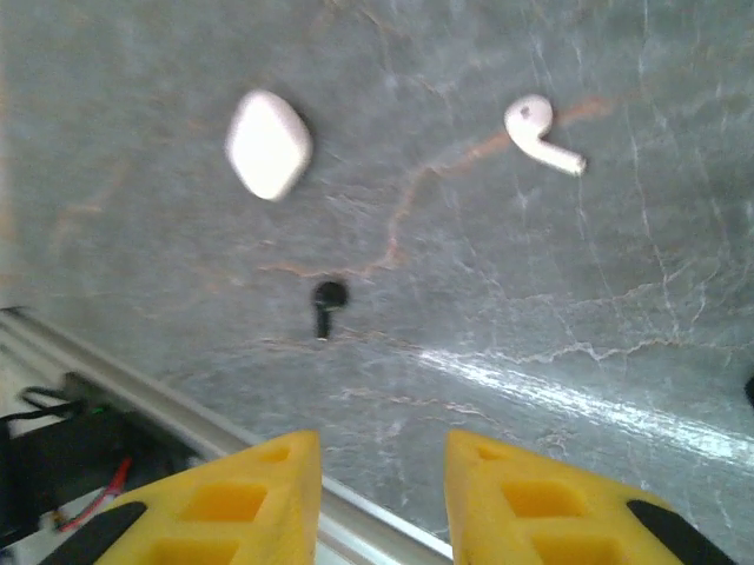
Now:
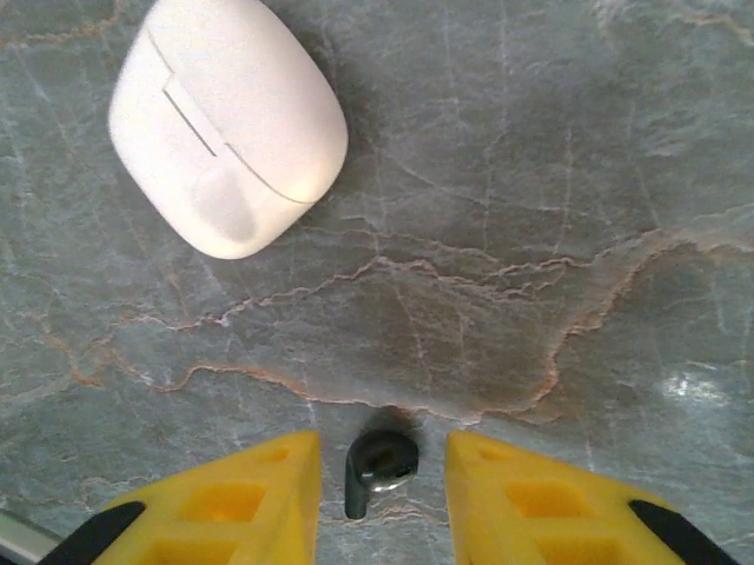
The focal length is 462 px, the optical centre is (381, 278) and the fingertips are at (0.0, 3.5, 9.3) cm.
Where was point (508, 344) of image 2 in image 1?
[376, 229]
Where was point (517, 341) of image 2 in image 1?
[379, 227]
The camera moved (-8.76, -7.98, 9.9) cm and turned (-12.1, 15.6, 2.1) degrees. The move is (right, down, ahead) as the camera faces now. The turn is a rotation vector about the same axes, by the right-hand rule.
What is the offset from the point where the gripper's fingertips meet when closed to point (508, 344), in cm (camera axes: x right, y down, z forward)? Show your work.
Same point in image 1: (376, 229)
Lens distortion: small
Corrected for the turn = (376, 229) rotated by (12.1, -15.6, -2.1) degrees = (239, 124)
Shift in x = 239 - 508 = -269 px
Pixels from centre = 239 - 381 = -142 px
Depth = (focal length × move right - pixels from centre × move ahead) / shift = (462 × (-8.76) - (-142) × 9.9) / (-269) = (-4047.12 - (-1405.8)) / (-269) = -2641.32 / (-269) = 9.8 cm
Right of the camera = (x - centre x) × depth / focal length = (508 - 381) × 9.8 / 462 = 2.7 cm
Down from the camera = (y - centre y) × depth / focal length = (344 - 278) × 9.8 / 462 = 1.4 cm
From the fingertips = (right, down, depth) - fingertips = (2.7, 1.4, 9.8) - (0.0, 3.5, 9.3) = (2.7, -2.1, 0.5) cm
Between the fingers? maybe
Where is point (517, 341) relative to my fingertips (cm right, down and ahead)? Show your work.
Same point in image 1: (379, 227)
Lens distortion: small
Corrected for the turn = (379, 227) rotated by (12.1, -15.6, -2.1) degrees = (242, 122)
Shift in x = 242 - 517 = -275 px
Pixels from centre = 242 - 381 = -139 px
Depth = (focal length × move right - pixels from centre × move ahead) / shift = (462 × (-8.76) - (-139) × 9.9) / (-275) = (-4047.12 - (-1376.1)) / (-275) = -2671.02 / (-275) = 9.7 cm
Right of the camera = (x - centre x) × depth / focal length = (517 - 381) × 9.7 / 462 = 2.9 cm
Down from the camera = (y - centre y) × depth / focal length = (341 - 278) × 9.7 / 462 = 1.3 cm
From the fingertips = (right, down, depth) - fingertips = (2.9, 1.3, 9.7) - (0.0, 3.5, 9.3) = (2.9, -2.2, 0.4) cm
Between the fingers? maybe
